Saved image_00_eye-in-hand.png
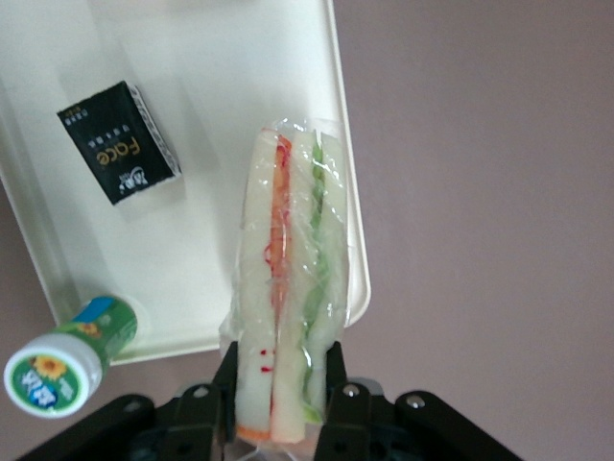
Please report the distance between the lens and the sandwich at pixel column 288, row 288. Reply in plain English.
The range from the camera to the sandwich at pixel column 288, row 288 is 0.144 m.
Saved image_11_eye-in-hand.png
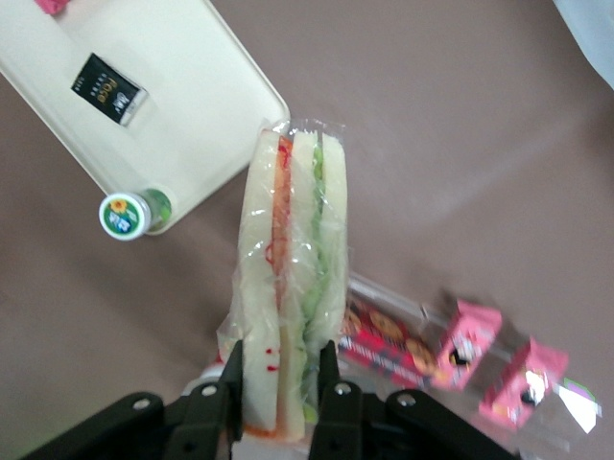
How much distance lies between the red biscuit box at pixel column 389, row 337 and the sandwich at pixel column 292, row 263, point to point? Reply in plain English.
The actual distance between the red biscuit box at pixel column 389, row 337 and the sandwich at pixel column 292, row 263 is close to 0.315 m.
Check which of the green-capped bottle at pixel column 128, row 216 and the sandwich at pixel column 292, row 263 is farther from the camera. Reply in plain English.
Comparing the green-capped bottle at pixel column 128, row 216 with the sandwich at pixel column 292, row 263, the object at greater depth is the green-capped bottle.
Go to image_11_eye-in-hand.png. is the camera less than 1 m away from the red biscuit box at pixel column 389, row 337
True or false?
true
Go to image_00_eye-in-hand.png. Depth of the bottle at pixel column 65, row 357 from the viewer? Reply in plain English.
Looking through the camera, the bottle at pixel column 65, row 357 is about 0.237 m away.
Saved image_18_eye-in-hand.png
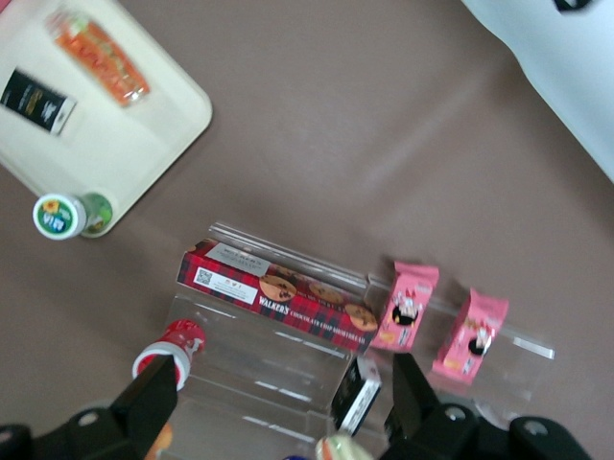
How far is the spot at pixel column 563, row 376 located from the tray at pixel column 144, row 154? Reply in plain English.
A straight line from the spot at pixel column 563, row 376 to the tray at pixel column 144, row 154 would be 0.702 m long.
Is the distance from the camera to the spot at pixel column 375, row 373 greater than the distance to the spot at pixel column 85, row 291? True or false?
false
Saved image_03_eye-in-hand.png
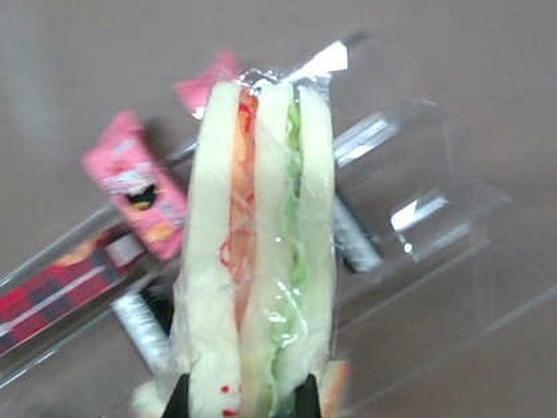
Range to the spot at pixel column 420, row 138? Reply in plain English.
Seen from the camera, the spot at pixel column 420, row 138 lies at a depth of 0.488 m.
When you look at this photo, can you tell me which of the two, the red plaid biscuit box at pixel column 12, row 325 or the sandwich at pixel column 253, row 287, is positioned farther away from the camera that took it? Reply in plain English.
Comparing how far the red plaid biscuit box at pixel column 12, row 325 and the sandwich at pixel column 253, row 287 are from the camera, the farther is the red plaid biscuit box.
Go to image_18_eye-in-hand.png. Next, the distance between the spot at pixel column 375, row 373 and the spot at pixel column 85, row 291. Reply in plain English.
Measured point to point, the spot at pixel column 375, row 373 and the spot at pixel column 85, row 291 are 0.429 m apart.
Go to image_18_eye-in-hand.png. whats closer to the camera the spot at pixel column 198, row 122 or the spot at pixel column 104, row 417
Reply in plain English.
Of the spot at pixel column 198, row 122 and the spot at pixel column 104, row 417, the lower depth value goes to the spot at pixel column 104, row 417.
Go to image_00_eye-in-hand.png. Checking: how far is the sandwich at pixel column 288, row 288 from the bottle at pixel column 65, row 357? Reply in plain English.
The estimated distance from the bottle at pixel column 65, row 357 to the sandwich at pixel column 288, row 288 is 0.186 m.
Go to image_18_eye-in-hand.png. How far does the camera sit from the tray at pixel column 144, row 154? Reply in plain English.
The tray at pixel column 144, row 154 has a depth from the camera of 0.510 m.
